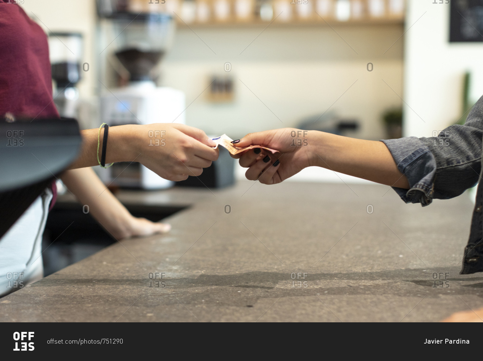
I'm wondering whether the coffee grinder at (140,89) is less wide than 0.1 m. No
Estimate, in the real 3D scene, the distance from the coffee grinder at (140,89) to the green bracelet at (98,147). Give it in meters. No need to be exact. 0.91 m
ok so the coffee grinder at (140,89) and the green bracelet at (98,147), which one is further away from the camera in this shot The coffee grinder
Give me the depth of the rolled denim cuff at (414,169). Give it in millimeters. 1103 mm
